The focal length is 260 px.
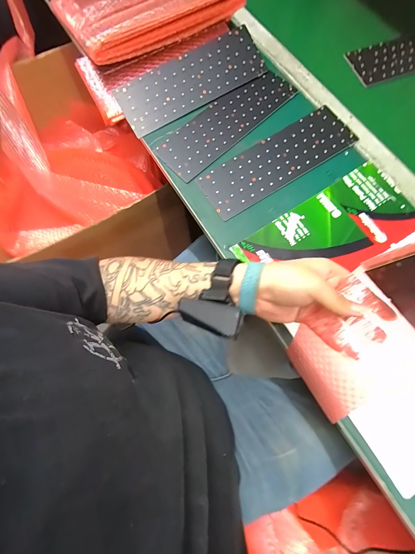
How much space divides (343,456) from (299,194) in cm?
48.0

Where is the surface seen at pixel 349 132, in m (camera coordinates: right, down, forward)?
(0.252, -0.256, 0.468)

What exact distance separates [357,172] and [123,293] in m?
0.428

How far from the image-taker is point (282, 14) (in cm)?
139.9

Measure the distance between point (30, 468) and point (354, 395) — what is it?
0.935 feet

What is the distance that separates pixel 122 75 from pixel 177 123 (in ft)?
0.432

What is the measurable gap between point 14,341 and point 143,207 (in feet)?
1.650

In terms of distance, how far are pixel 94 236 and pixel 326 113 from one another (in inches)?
21.91

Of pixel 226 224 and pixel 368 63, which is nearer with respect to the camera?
pixel 226 224

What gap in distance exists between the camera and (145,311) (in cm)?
34.1

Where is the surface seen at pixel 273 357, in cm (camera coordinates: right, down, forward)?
(23.0, 28.2, 92.3)

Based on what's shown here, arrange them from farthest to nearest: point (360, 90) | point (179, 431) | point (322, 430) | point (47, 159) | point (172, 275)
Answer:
point (360, 90) > point (47, 159) > point (322, 430) > point (172, 275) > point (179, 431)

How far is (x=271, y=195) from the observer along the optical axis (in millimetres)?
443

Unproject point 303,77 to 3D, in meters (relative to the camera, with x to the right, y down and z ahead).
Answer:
(0.185, -0.383, 0.508)

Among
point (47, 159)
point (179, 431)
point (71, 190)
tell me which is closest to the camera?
point (179, 431)

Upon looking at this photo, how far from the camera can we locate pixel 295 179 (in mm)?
448

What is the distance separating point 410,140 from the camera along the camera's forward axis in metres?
1.479

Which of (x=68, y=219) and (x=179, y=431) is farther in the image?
(x=68, y=219)

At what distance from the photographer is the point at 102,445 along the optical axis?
184 millimetres

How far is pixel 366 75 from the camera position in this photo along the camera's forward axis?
0.512 meters

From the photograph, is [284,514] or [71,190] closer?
[71,190]

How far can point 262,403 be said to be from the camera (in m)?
0.499

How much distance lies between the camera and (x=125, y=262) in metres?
0.348
